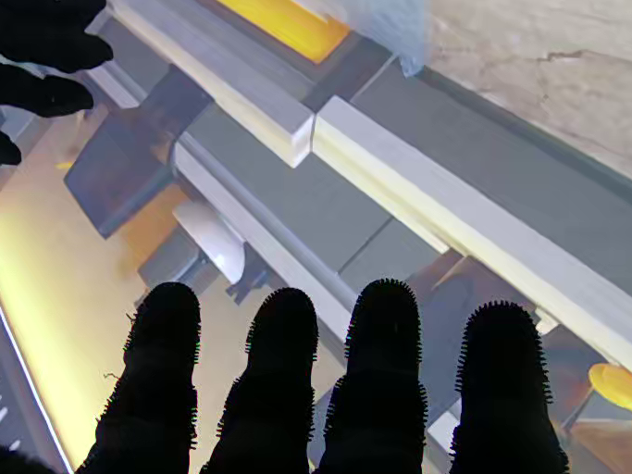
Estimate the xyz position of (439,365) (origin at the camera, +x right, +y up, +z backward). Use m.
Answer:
(0.111, -0.118, -0.487)

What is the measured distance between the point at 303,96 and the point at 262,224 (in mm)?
173

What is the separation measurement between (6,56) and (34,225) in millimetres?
576

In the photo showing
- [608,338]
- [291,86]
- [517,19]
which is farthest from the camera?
[291,86]

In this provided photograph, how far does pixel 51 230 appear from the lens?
74.9 centimetres

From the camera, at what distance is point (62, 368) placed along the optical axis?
656 mm

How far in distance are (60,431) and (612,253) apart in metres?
0.657

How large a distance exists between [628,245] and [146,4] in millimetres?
759

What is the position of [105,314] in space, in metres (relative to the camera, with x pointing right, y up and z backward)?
(-0.291, -0.106, -0.660)

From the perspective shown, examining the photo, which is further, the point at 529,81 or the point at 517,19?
the point at 529,81

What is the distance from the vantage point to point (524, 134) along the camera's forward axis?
54.2 cm

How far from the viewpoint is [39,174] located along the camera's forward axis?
2.622ft

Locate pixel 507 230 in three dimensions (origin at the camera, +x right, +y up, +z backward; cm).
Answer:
(17.9, 0.5, -51.4)

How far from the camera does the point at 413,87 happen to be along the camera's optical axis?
60.5 centimetres

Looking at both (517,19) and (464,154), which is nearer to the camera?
(517,19)

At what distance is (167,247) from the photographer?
655 mm

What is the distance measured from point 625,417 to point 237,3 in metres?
0.679

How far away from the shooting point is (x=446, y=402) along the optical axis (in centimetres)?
47.5

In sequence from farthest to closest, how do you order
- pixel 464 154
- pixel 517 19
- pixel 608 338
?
pixel 464 154
pixel 608 338
pixel 517 19

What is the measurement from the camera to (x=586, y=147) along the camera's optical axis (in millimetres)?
503

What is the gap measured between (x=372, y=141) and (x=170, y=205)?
281mm

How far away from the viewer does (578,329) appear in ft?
1.532

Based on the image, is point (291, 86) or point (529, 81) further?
point (291, 86)
